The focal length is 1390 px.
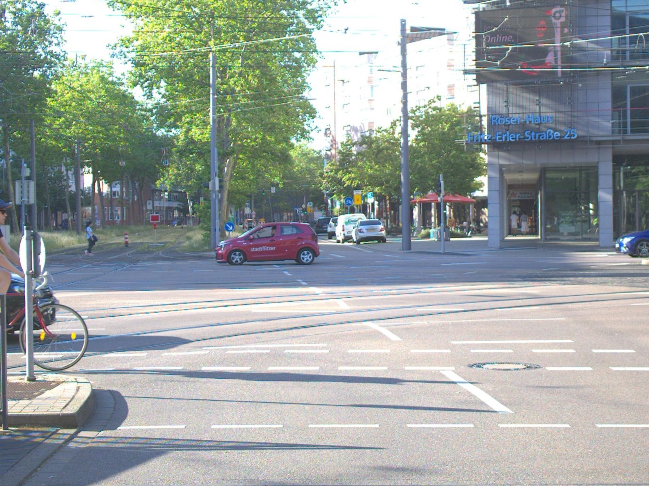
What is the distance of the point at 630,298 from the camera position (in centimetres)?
2583

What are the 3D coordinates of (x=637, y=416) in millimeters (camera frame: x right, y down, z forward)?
(2493, 1371, 11040)

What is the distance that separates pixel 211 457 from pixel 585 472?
2375 mm

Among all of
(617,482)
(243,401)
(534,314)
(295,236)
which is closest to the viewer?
(617,482)

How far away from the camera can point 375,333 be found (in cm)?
1849

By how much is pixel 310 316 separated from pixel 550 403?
10.9 meters

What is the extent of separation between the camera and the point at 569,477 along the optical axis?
8.27m

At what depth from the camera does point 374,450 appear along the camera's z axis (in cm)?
923

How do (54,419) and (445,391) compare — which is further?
(445,391)

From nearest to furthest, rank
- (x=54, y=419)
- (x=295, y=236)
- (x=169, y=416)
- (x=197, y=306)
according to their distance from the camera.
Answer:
1. (x=54, y=419)
2. (x=169, y=416)
3. (x=197, y=306)
4. (x=295, y=236)

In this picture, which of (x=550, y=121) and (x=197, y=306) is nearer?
(x=197, y=306)

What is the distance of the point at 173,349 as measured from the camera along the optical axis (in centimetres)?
1691

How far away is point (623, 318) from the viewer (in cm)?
2039

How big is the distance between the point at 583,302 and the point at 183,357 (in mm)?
11157

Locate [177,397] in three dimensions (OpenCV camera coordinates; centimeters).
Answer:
(-127, 133, 1199)

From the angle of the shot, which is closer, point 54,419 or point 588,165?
point 54,419

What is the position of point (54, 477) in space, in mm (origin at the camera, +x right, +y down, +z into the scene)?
(-1614, 1399, 8352)

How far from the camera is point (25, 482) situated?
8174mm

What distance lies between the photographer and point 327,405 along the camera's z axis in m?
11.5

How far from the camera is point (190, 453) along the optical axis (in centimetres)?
921

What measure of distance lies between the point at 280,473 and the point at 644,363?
738 cm

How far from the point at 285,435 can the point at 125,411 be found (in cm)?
186

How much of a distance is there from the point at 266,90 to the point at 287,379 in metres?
65.7
